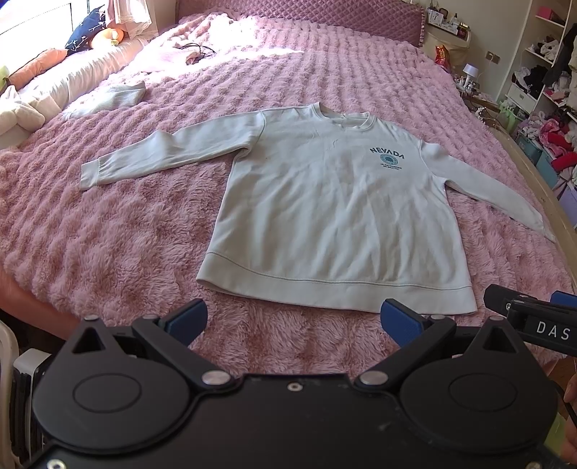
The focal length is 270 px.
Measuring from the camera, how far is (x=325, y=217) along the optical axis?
47.7 centimetres

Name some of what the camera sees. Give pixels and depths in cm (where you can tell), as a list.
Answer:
- dark cable [206,49]
- fluffy pink bedspread [119,231]: 39.5 cm
- small folded pale garment [111,99]: 69.4 cm

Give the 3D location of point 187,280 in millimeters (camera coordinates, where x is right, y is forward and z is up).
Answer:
(-159, 371, -68)

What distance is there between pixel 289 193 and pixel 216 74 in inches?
30.40

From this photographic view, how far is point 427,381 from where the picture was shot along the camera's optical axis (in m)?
0.054

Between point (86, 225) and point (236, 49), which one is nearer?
point (86, 225)

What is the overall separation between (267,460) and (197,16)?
6.994ft

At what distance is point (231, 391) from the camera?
5.6 cm

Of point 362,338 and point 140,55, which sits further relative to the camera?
point 140,55

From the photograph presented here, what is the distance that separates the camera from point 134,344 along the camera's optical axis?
0.080 metres

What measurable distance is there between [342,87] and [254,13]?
135.3 cm

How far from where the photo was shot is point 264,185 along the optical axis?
0.513 meters

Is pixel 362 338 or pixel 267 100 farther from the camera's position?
pixel 267 100

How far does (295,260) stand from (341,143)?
1.201 feet

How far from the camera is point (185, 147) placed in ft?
1.864

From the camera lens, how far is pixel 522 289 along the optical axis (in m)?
0.418

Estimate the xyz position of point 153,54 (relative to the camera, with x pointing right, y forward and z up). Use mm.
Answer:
(-745, 1031, 941)

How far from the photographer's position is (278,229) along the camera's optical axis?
44.8 centimetres
